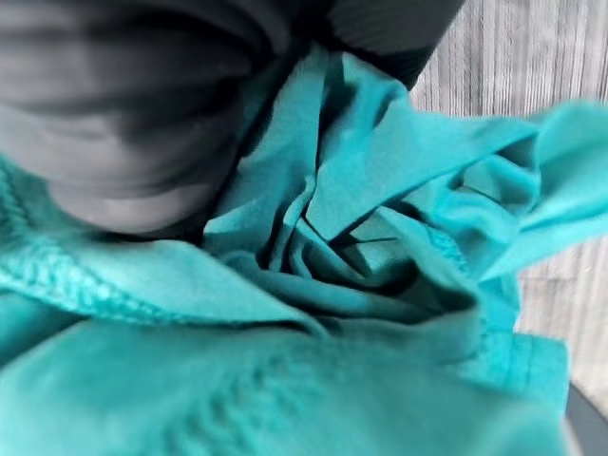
Point (552, 87) vs point (60, 33): how much deeper into the scene is the first?
0.34m
Which is further off, point (373, 281) or point (537, 46)?
point (537, 46)
What distance is point (393, 375) from the camera at?
0.05m
What's the 3D distance point (393, 375) to point (60, 33)?
0.07m
What depth would a depth sensor at the camera report for point (289, 138)?
0.07m
Measure the straight-line distance from point (552, 87) to point (373, 281).
0.49m
